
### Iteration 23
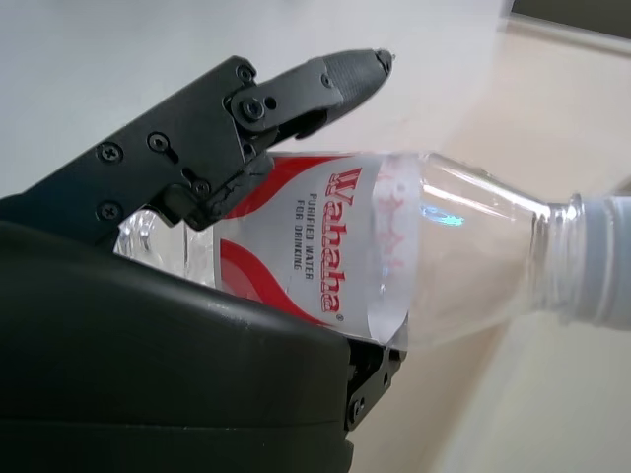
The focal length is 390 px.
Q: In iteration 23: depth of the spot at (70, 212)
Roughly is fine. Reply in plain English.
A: The spot at (70, 212) lies at roughly 3 inches from the camera.
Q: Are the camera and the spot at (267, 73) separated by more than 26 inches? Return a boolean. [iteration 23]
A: False

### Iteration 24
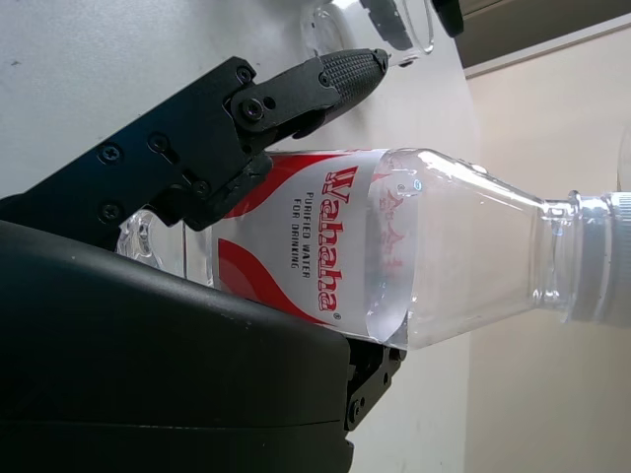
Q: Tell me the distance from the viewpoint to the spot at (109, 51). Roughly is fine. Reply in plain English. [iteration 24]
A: The spot at (109, 51) lies at roughly 7 inches from the camera.
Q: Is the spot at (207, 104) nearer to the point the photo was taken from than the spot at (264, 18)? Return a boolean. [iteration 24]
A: True
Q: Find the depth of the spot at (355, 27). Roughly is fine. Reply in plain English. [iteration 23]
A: The depth of the spot at (355, 27) is 14 inches.
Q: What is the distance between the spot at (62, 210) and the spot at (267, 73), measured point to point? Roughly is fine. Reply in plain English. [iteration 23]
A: The distance separating the spot at (62, 210) and the spot at (267, 73) is roughly 10 inches.
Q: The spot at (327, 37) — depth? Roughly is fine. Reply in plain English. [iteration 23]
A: The spot at (327, 37) lies at roughly 13 inches from the camera.
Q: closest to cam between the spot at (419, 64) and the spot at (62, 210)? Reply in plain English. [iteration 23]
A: Of the spot at (419, 64) and the spot at (62, 210), nearest the camera position is the spot at (62, 210).
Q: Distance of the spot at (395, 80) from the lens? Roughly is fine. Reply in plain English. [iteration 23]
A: The camera is separated from the spot at (395, 80) by 18 inches.
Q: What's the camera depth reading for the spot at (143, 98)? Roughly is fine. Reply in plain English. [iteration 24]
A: The camera sees the spot at (143, 98) at a depth of 7 inches.
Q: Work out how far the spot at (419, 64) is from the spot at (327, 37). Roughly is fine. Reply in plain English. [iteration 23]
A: From the spot at (419, 64) to the spot at (327, 37) it is 8 inches.
